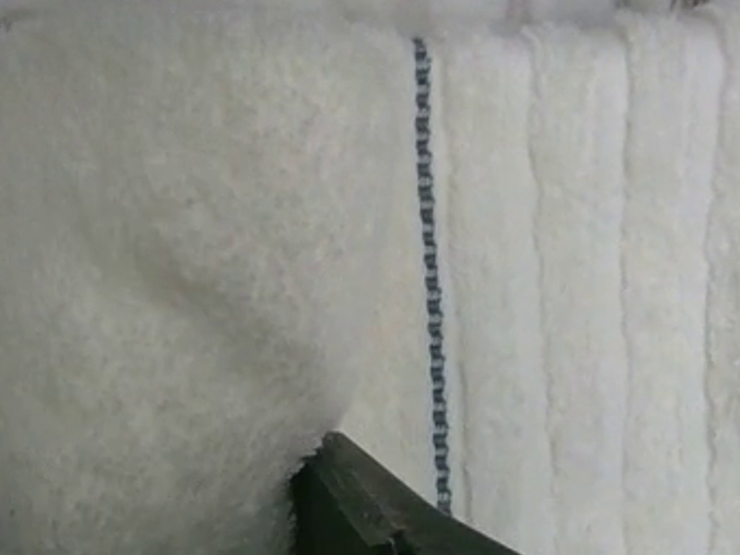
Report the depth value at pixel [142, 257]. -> 0.118 meters
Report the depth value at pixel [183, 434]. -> 0.120 meters
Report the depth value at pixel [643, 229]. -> 0.173 meters
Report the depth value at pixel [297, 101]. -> 0.119 meters
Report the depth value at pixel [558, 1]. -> 0.195 meters
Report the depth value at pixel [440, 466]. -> 0.166 meters
